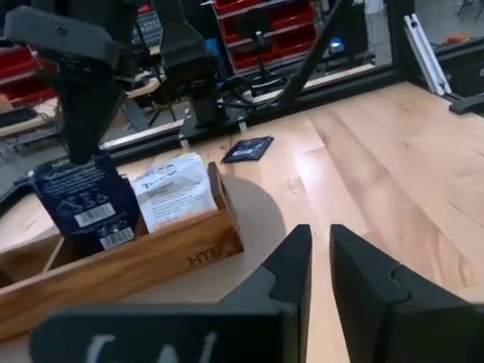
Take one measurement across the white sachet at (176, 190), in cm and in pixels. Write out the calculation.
Real size ≈ 6.6 cm
Endpoints: (138, 204), (209, 178)
Apparent size = √((209 - 138)² + (204 - 178)²) = 76 px
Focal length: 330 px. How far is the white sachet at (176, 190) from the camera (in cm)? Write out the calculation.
Distance = focal length · real size / apparent size = 330 · 6.6 / 76 = 28.7 cm
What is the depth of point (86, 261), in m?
0.27
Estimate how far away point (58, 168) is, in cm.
26.8
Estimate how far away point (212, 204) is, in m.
0.29
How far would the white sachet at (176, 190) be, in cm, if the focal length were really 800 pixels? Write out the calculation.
Distance = focal length · real size / apparent size = 800 · 6.6 / 76 = 69.5 cm
